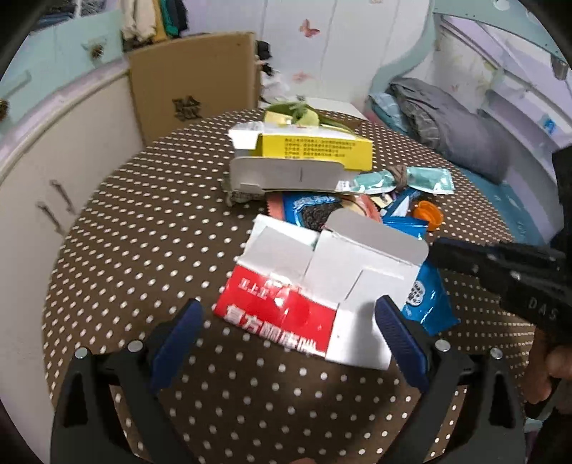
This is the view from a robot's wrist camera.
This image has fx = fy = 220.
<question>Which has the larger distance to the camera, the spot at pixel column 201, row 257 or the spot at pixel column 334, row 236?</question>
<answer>The spot at pixel column 201, row 257 is further away.</answer>
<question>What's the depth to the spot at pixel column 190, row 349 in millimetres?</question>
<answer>Estimated at 104 millimeters.</answer>
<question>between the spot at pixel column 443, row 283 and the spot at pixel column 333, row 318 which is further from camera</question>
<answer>The spot at pixel column 443, row 283 is the more distant one.</answer>
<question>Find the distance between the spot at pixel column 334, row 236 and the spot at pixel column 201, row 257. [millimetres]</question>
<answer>About 88 millimeters, straight-line.</answer>
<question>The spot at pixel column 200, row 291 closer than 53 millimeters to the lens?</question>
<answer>No.</answer>
